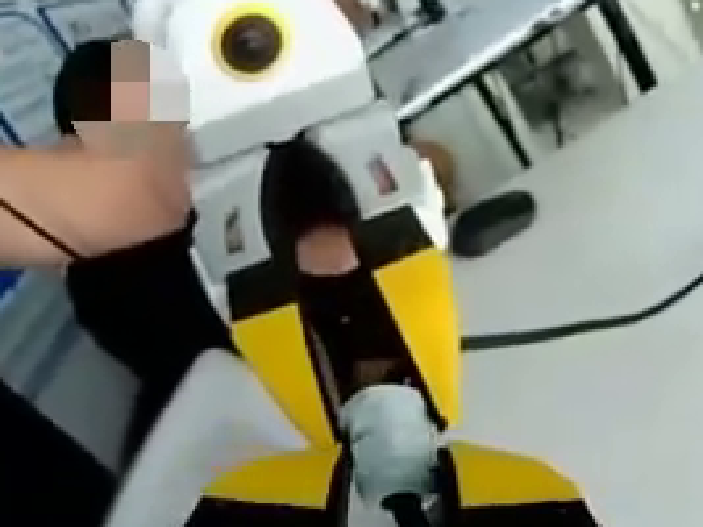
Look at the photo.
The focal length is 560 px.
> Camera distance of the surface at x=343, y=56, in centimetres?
19.3 cm
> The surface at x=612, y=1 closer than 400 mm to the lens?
No
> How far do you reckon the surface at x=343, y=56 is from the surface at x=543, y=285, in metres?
0.330 m
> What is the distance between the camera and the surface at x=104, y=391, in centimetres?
158.3 cm
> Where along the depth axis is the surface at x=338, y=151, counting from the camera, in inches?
8.1 in
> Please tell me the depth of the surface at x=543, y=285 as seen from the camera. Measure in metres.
0.460 m
